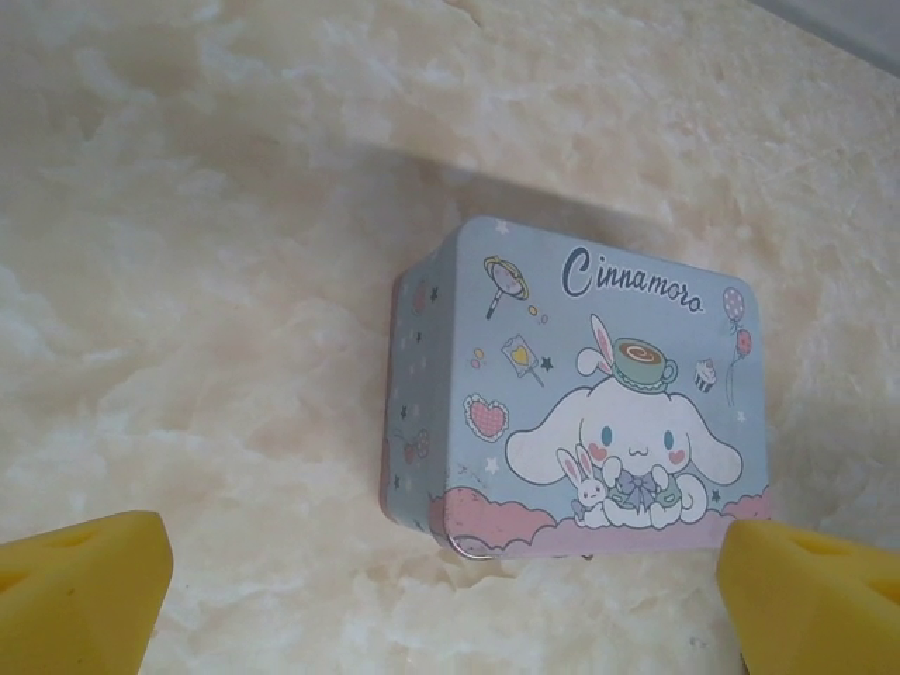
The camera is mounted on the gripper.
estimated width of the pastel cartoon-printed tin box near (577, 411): 13 cm
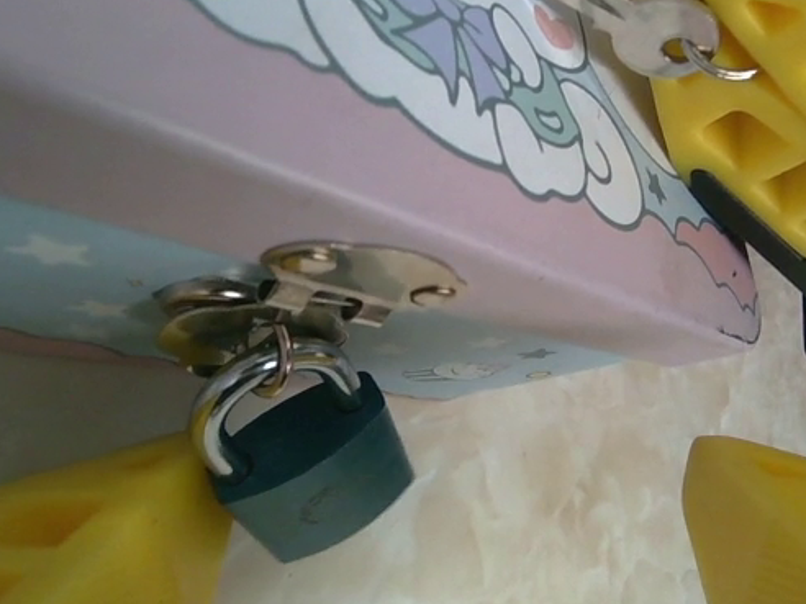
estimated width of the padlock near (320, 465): 2 cm
